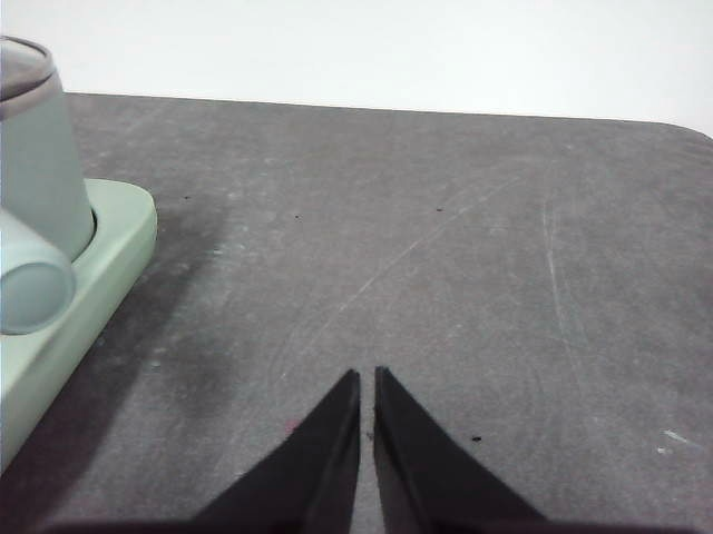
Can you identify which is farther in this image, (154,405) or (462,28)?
(462,28)

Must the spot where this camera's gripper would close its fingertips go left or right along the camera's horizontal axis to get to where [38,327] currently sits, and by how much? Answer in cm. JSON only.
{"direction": "left", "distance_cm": 10.5}

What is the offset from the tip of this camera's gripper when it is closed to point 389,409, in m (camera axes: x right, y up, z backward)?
(0.004, 0.001, 0.025)

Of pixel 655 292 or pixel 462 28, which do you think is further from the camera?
pixel 462 28

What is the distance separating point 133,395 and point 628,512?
242 millimetres

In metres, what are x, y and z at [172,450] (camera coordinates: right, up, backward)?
(-0.090, -0.086, -0.235)

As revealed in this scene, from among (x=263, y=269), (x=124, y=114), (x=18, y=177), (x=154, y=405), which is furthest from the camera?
(x=124, y=114)

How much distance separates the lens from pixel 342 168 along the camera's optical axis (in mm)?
516

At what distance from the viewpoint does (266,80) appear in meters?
0.68

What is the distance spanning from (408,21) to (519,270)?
1.343ft

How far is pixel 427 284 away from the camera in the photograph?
355mm

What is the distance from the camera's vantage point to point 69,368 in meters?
0.24

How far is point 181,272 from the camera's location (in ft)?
1.15

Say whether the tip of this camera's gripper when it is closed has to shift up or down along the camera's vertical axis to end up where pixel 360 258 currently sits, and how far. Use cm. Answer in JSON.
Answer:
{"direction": "up", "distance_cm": 3.5}

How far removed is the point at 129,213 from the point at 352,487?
26.0cm

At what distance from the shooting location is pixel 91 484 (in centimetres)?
21.8

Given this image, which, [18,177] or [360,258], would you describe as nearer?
[18,177]

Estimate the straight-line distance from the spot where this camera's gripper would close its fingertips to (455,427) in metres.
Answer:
0.15

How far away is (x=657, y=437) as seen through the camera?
254 mm

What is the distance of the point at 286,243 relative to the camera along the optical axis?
392 millimetres

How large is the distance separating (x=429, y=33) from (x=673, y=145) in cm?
33.3

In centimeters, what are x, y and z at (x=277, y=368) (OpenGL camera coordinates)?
(-4.9, -5.8, -28.1)

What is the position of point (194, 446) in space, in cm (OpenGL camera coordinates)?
(-8.0, -8.5, -23.7)

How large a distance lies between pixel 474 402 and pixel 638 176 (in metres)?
0.39

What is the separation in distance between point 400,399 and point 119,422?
198 millimetres

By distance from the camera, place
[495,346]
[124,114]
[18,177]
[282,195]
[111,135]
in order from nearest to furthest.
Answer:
[18,177] < [495,346] < [282,195] < [111,135] < [124,114]

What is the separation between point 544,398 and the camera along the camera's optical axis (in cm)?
27.2
